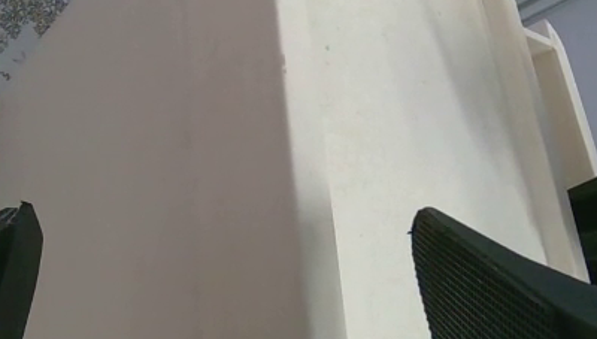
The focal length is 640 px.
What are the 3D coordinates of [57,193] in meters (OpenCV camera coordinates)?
(-0.109, 0.011, 0.282)

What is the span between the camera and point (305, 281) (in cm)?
15.6

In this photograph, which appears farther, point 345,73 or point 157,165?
point 345,73

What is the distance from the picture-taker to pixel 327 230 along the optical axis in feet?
0.540

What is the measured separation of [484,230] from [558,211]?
54mm

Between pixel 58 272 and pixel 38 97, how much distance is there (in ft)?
0.356

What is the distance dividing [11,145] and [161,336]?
20.4 centimetres

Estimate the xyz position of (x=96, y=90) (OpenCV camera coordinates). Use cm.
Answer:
(-8.7, -3.4, 26.7)

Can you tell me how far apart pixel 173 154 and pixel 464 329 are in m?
0.118

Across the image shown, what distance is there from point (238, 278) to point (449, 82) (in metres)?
0.163

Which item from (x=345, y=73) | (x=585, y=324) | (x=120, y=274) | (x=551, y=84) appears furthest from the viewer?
(x=551, y=84)

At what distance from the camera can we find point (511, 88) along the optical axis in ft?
1.073

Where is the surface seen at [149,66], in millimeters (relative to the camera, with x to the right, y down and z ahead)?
(-55, -38, 231)

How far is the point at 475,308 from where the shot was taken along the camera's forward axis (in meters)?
0.114

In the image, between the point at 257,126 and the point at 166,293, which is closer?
the point at 257,126

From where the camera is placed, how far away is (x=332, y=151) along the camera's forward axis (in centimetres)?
22.7

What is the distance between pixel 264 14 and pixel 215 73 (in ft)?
0.088

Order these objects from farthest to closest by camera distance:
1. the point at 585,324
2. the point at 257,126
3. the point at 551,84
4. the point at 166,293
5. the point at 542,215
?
the point at 551,84
the point at 542,215
the point at 166,293
the point at 257,126
the point at 585,324

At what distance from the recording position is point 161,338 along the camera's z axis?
0.196 m

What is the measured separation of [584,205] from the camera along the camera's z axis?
327mm

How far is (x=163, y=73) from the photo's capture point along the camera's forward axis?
0.727 feet

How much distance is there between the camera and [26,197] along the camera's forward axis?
0.312 metres

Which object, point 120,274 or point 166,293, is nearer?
point 166,293
